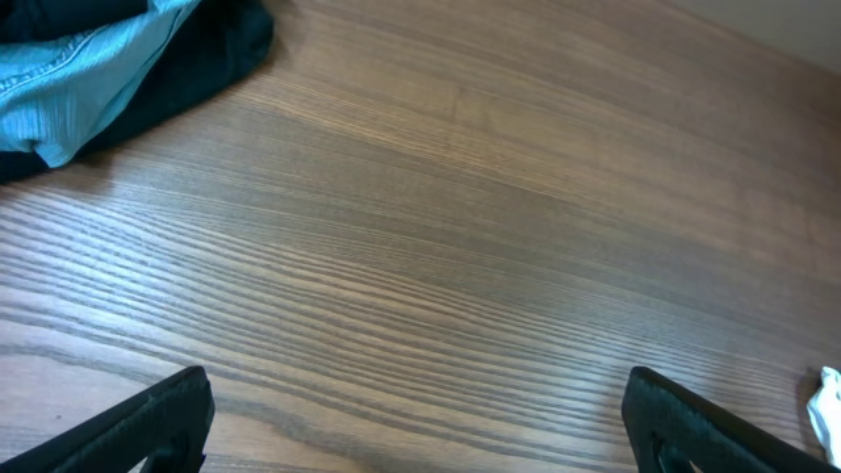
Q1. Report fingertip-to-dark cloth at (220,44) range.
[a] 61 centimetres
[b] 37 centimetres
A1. b

